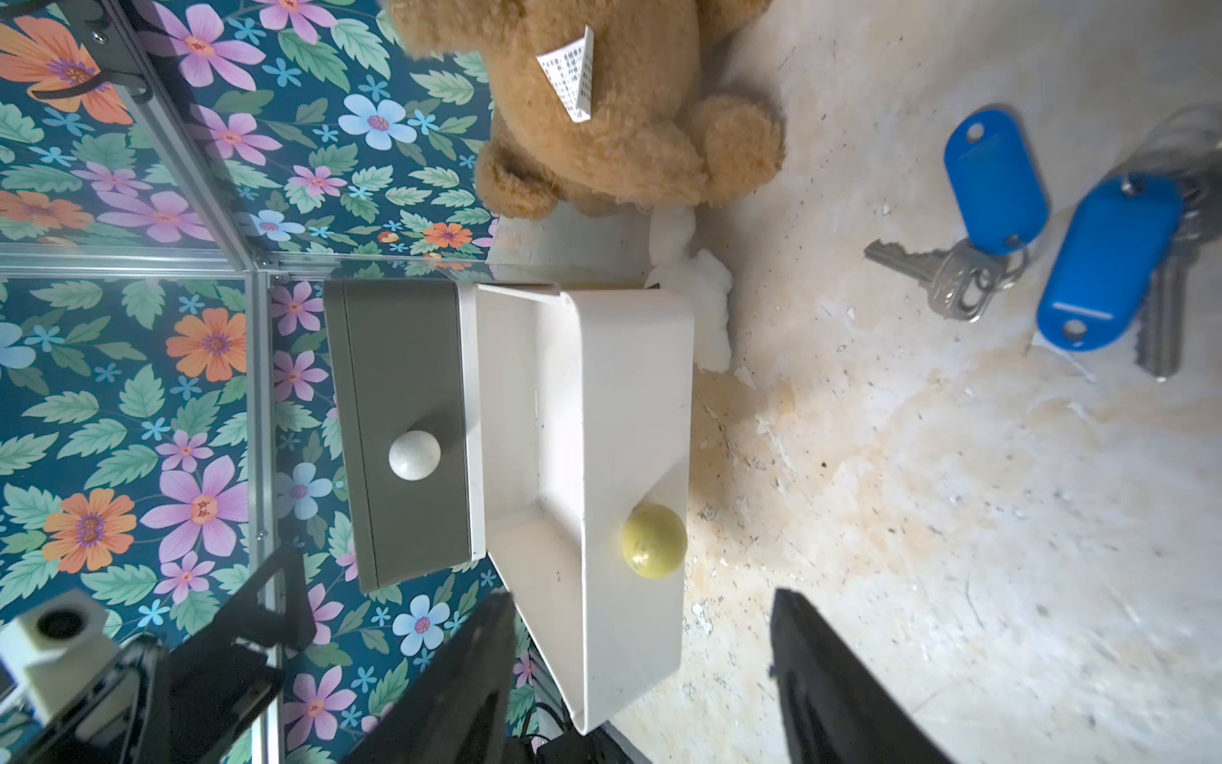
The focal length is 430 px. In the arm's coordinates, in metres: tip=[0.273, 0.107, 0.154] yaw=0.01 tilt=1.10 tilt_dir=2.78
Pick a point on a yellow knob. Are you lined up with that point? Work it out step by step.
Yellow knob: at (652, 542)
Where the gripper would land if lowered vertically: (969, 490)
Offset right in the picture ≈ -0.067 m
Offset up in the picture ≈ -0.026 m
Picture right, in the arm's axes = (cos(yaw), sin(yaw)) = (cos(0.01), sin(0.01)) = (1.000, 0.010)
Picture up, in the arm's axes = (-sin(yaw), cos(yaw)) = (-0.010, 1.000)
Move = offset right × picture right + offset up × picture up = -0.067 × (1.000, 0.010) + (-0.026) × (-0.010, 1.000) = (-0.067, -0.027) m
Target = tip + move = (0.273, 0.107) + (-0.067, -0.027) = (0.206, 0.080) m
Distance to move = √((-0.067)² + (-0.027)²) = 0.072 m
Lined up (within 0.02 m)? 0.072 ≥ 0.02, so no
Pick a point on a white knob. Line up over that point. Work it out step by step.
White knob: at (414, 456)
Where the gripper would land if lowered vertically: (969, 490)
Offset right in the picture ≈ -0.214 m
Offset up in the picture ≈ -0.022 m, ignoring height (the point only appears above the landing spot because of the viewpoint)
Picture right, in the arm's axes = (cos(yaw), sin(yaw)) = (cos(0.01), sin(0.01)) = (1.000, 0.010)
Picture up, in the arm's axes = (-sin(yaw), cos(yaw)) = (-0.010, 1.000)
Move = offset right × picture right + offset up × picture up = -0.214 × (1.000, 0.010) + (-0.022) × (-0.010, 1.000) = (-0.214, -0.024) m
Target = tip + move = (0.273, 0.107) + (-0.214, -0.024) = (0.059, 0.083) m
Distance to move = √((-0.214)² + (-0.024)²) = 0.215 m
Lined up before moving (within 0.02 m)? 0.215 ≥ 0.02, so no
